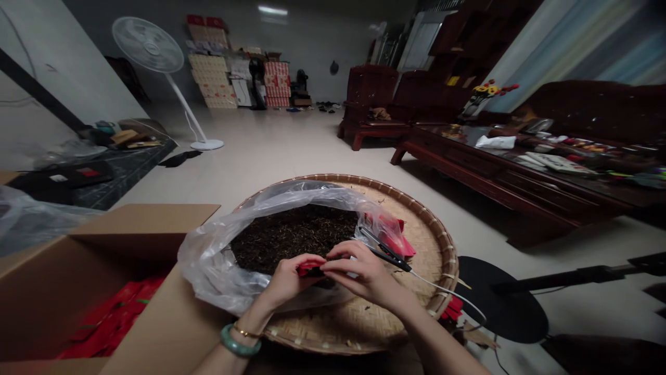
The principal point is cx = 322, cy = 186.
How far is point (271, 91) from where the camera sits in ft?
13.252

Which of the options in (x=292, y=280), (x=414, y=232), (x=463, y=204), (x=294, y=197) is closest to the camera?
(x=292, y=280)

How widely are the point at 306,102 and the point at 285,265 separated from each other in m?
5.244

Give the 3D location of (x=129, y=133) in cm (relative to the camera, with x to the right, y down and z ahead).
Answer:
(-173.1, -63.3, 145.5)

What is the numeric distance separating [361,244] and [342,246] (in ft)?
0.112

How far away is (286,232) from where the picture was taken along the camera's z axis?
0.466 m

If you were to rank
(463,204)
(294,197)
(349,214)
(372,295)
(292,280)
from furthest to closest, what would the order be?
(463,204)
(349,214)
(294,197)
(292,280)
(372,295)

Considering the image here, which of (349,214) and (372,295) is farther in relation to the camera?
(349,214)

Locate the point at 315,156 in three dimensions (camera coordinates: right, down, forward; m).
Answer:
(-0.072, -0.468, 1.891)

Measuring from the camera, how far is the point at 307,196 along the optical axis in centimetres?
44.3

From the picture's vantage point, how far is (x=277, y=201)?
16.31 inches

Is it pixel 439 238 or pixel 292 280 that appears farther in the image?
pixel 439 238

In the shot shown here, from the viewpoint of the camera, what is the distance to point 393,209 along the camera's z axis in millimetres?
658

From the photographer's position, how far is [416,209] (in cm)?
59.8

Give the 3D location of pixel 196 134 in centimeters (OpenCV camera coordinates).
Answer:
(-139.7, -77.0, 180.2)

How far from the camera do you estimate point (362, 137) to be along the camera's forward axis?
1.935 meters

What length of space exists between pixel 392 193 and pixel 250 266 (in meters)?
0.588

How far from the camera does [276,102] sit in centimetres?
429.5

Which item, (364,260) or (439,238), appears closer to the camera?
(364,260)

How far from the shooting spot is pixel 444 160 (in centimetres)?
127.0

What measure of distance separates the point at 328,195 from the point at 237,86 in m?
4.623

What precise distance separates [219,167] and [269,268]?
1.667 meters

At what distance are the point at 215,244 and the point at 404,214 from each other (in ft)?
2.027
